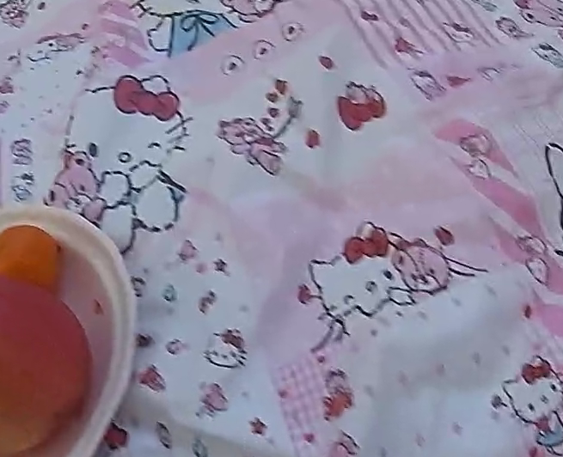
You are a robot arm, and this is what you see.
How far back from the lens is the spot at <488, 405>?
Approximately 17.9 centimetres
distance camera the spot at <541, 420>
Approximately 16.9 centimetres
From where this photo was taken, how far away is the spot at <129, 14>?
Approximately 38.0 centimetres
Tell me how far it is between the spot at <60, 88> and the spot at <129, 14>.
Approximately 8.1 centimetres
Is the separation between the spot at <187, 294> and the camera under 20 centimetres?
No
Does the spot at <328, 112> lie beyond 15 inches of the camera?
No
